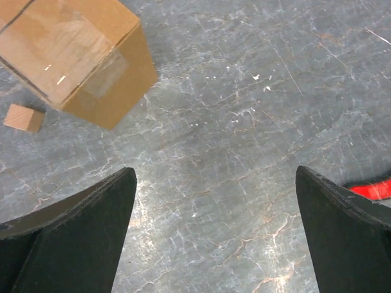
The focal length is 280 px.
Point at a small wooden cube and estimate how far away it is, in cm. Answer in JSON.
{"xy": [24, 118], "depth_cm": 36.2}
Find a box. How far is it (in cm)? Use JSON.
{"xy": [63, 42], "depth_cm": 25.0}
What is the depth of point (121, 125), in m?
0.40
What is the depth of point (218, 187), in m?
0.41
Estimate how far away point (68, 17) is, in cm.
25.1
